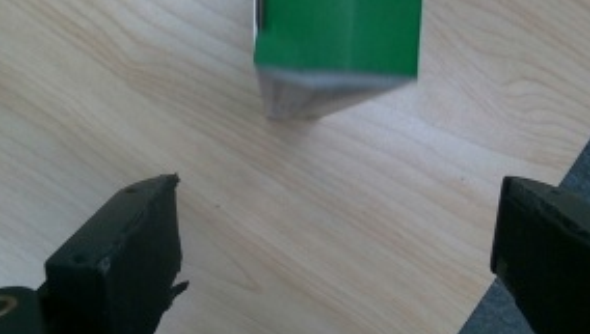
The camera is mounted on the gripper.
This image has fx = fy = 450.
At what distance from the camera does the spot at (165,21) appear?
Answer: 20.6 centimeters
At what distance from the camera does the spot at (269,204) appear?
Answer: 21.6 centimeters
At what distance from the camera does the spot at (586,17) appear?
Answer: 22.3 centimeters
